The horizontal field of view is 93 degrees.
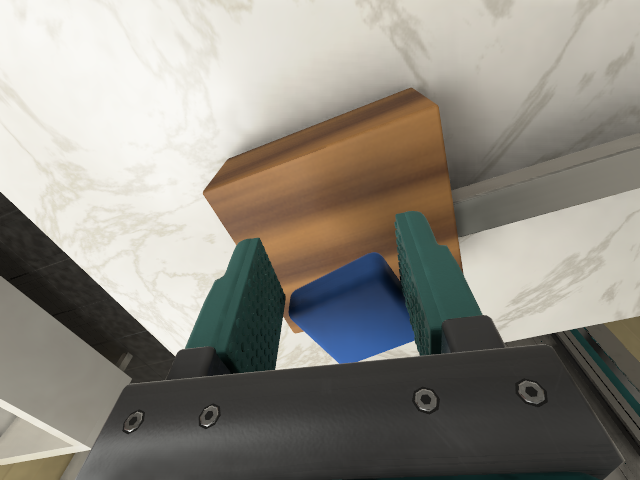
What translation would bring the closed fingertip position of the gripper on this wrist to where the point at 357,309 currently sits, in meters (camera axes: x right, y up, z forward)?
(0.010, -0.021, 0.000)

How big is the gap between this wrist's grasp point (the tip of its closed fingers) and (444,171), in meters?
0.089

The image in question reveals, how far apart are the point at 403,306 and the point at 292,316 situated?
0.160 ft

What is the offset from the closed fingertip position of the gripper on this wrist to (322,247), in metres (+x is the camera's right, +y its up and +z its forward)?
(-0.004, 0.004, 0.072)

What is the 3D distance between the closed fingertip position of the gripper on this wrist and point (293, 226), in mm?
69

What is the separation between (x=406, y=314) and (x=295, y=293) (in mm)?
51

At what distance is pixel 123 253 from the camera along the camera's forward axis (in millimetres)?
283

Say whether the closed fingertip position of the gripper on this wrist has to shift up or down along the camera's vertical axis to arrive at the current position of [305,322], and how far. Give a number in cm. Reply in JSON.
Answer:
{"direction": "down", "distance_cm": 2.8}

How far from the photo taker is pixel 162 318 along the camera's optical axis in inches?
13.13

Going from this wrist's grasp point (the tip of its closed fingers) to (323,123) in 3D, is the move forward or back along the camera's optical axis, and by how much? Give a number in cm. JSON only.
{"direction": "forward", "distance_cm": 7.5}

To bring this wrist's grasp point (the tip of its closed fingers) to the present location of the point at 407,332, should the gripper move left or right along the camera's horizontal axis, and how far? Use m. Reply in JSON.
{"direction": "right", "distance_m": 0.034}

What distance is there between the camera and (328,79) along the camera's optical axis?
198 mm

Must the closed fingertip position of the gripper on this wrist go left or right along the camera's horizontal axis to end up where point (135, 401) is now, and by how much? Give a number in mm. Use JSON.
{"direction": "left", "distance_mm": 48}

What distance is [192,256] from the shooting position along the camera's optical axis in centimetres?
28.3

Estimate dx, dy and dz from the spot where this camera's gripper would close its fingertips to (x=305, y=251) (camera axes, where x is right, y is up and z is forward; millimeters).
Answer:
(-16, 1, 74)

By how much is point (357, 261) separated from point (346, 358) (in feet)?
0.175

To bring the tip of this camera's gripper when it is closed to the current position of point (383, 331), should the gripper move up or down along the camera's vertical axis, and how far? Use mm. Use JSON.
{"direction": "down", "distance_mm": 33}

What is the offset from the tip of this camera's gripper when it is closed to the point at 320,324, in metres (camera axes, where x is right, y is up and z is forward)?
(-0.006, -0.029, 0.006)

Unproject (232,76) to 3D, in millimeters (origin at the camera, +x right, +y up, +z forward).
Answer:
(-57, 106, 198)

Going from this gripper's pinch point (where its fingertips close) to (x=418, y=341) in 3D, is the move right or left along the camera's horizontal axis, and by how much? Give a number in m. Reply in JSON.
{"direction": "right", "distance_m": 0.027}
